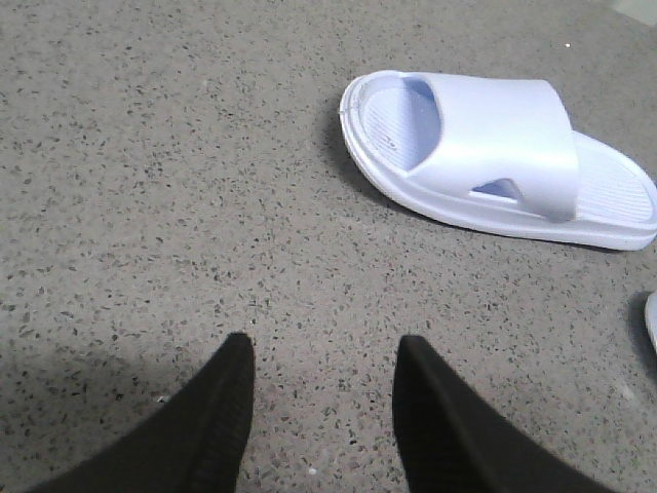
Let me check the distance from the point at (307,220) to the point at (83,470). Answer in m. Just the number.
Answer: 0.193
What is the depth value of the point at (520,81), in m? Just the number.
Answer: 0.306
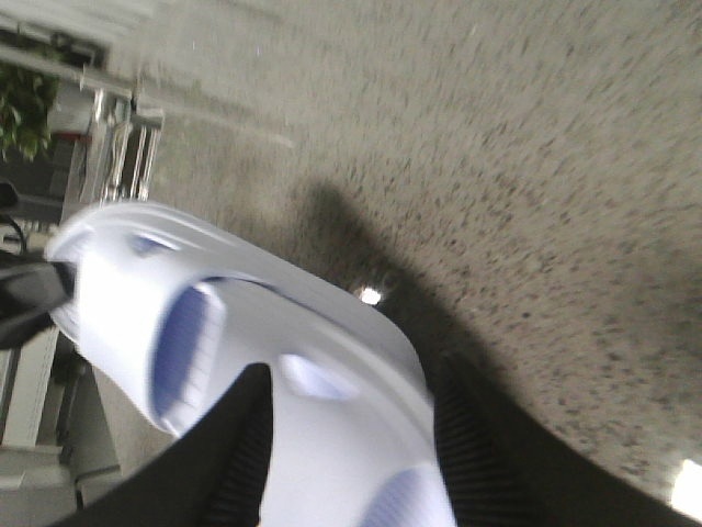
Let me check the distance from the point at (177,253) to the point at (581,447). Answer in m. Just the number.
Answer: 0.178
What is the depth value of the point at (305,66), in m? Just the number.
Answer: 0.418
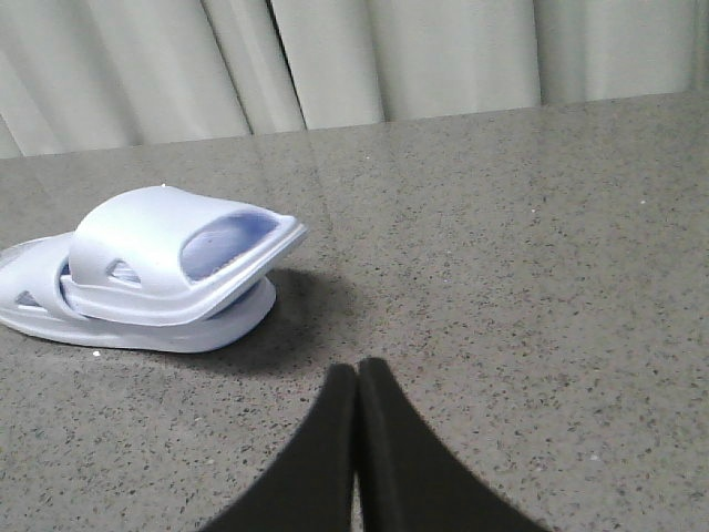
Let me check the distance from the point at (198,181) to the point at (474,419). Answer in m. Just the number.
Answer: 0.421
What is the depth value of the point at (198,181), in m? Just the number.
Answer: 0.580
